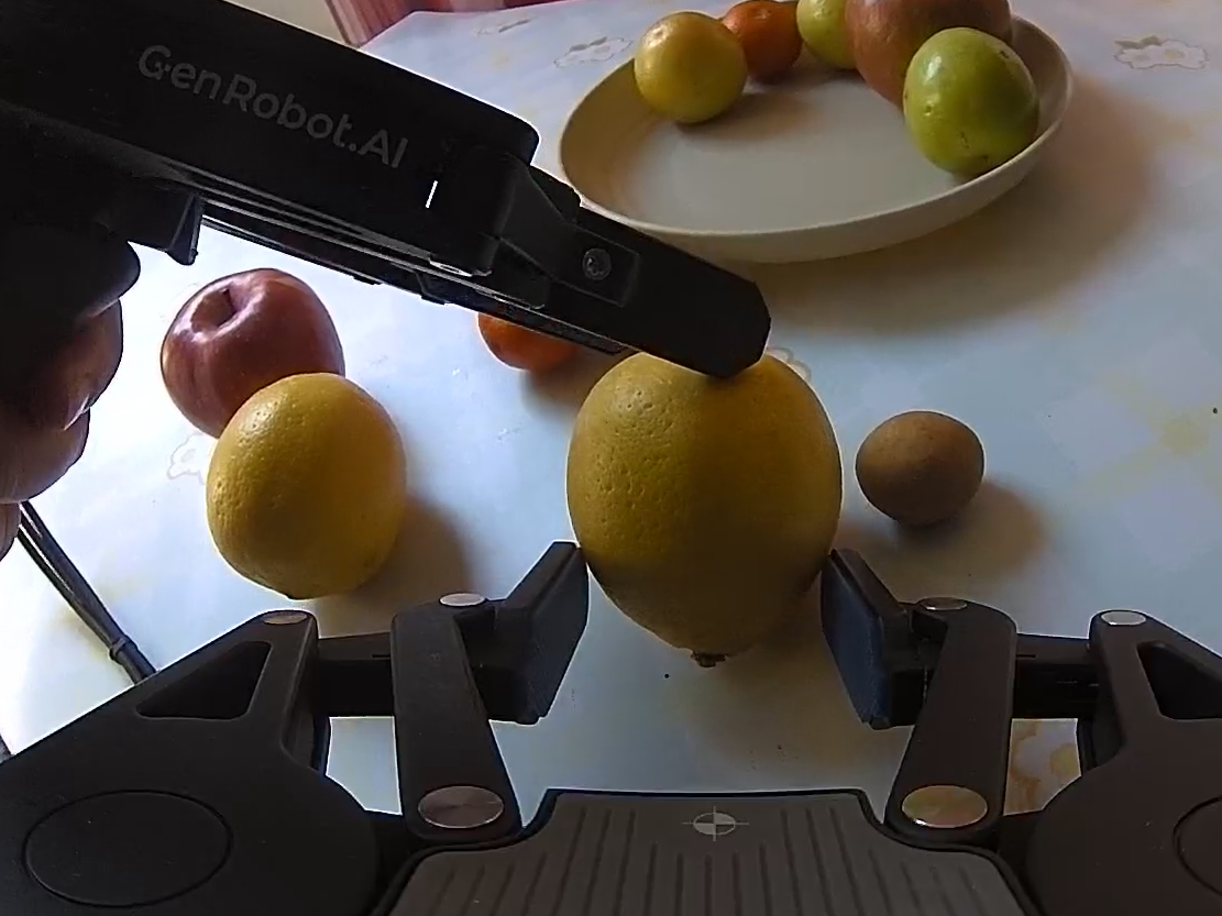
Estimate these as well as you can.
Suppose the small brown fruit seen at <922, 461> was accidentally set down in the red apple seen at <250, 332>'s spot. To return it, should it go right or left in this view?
Right.

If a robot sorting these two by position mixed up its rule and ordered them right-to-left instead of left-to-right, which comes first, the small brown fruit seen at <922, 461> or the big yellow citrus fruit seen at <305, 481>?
The small brown fruit.

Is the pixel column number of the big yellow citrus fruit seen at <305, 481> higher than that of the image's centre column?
No.

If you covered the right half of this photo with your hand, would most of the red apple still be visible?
Yes.

